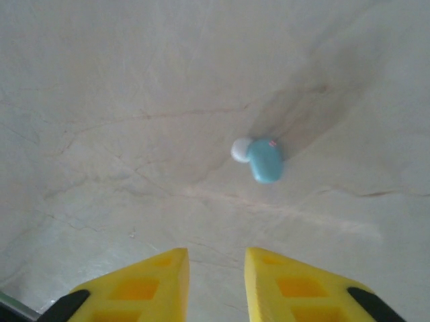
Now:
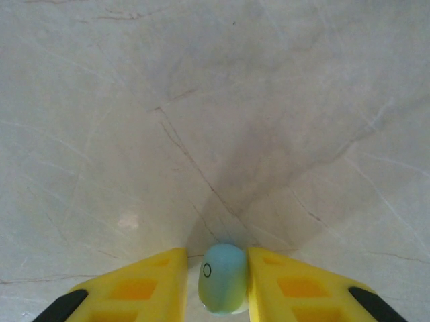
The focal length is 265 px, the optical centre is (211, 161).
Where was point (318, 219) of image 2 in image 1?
[380, 56]
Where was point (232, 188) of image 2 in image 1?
[306, 30]
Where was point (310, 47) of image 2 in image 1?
out of view
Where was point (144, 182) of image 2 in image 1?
[244, 30]
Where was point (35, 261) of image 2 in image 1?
[167, 100]
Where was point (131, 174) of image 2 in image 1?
[235, 25]
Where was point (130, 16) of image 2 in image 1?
out of view
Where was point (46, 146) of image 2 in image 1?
[185, 9]
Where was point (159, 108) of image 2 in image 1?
out of view
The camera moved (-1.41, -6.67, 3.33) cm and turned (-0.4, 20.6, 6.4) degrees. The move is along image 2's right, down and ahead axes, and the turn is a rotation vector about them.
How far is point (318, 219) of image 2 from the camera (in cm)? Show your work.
Match in image 1: (380, 56)
Lens distortion: small
Corrected for the turn = (380, 56) rotated by (0.4, -20.6, -6.4) degrees = (257, 57)
Parallax in y = 57 - 219 = -162 px
Pixels from centre = 57 - 161 = -104 px
Depth = (focal length × move down - pixels from centre × move ahead) / parallax = (265 × (-6.67) - (-104) × 3.33) / (-162) = (-1767.55 - (-346.32)) / (-162) = -1421.23 / (-162) = 8.8 cm
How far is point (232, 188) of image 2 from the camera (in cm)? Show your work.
Match in image 1: (306, 30)
Lens distortion: small
Corrected for the turn = (306, 30) rotated by (0.4, -20.6, -6.4) degrees = (193, 30)
Parallax in y = 30 - 188 = -158 px
Pixels from centre = 30 - 161 = -131 px
Depth = (focal length × move down - pixels from centre × move ahead) / parallax = (265 × (-6.67) - (-131) × 3.33) / (-158) = (-1767.55 - (-436.23)) / (-158) = -1331.32 / (-158) = 8.4 cm
